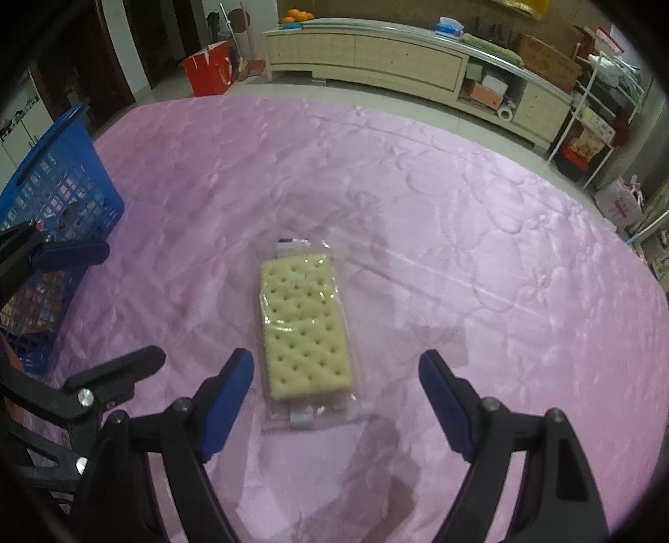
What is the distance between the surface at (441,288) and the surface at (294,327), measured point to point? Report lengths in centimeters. 9cm
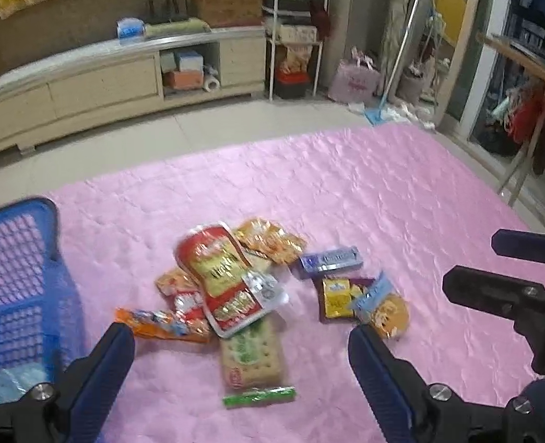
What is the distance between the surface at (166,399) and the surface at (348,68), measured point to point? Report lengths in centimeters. 184cm
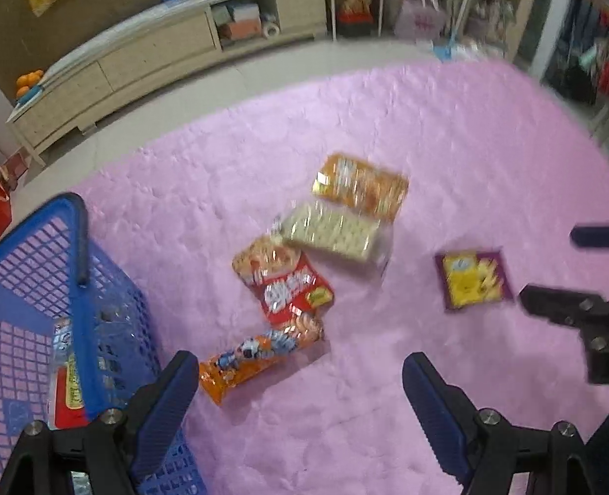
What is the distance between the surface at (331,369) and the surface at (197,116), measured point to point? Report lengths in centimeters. 119cm
